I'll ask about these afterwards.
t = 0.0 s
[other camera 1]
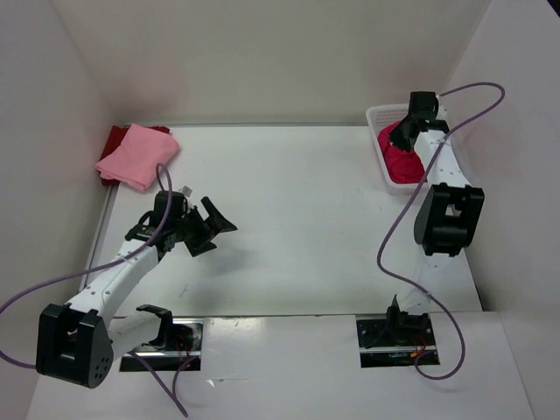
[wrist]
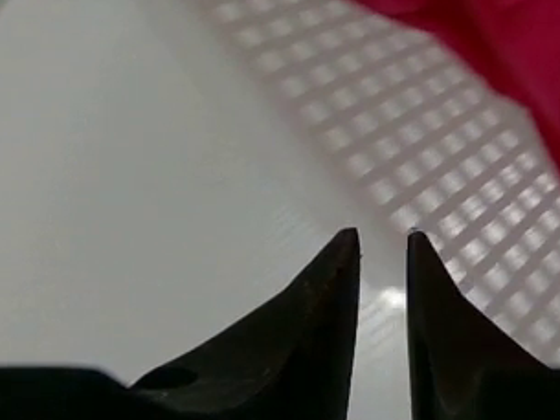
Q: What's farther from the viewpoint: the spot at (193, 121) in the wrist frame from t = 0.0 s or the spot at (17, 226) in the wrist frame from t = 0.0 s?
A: spot at (17, 226) in the wrist frame from t = 0.0 s
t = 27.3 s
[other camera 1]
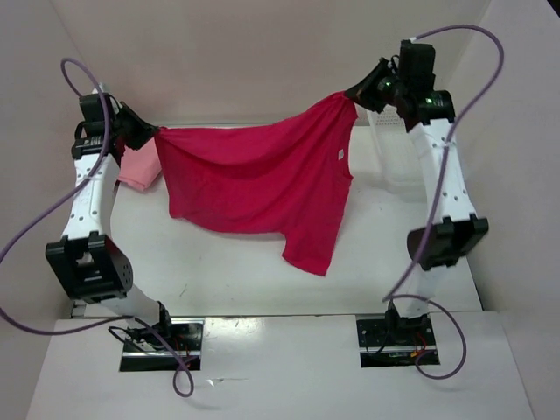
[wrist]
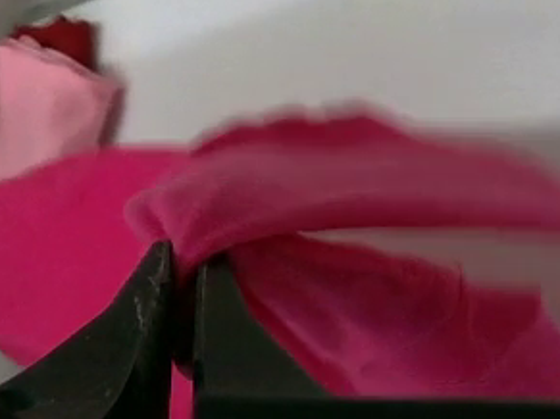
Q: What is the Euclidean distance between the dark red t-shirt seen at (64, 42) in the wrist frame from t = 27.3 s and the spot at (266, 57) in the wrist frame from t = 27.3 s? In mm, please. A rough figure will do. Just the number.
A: 274
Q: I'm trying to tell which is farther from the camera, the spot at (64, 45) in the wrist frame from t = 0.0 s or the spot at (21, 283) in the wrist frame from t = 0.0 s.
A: spot at (21, 283) in the wrist frame from t = 0.0 s
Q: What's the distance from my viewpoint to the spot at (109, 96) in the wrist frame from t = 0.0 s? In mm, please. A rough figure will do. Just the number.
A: 390
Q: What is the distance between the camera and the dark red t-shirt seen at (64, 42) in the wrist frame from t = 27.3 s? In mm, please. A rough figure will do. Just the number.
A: 803
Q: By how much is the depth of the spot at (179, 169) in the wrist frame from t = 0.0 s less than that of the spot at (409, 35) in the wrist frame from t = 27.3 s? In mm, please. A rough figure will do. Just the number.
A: 184
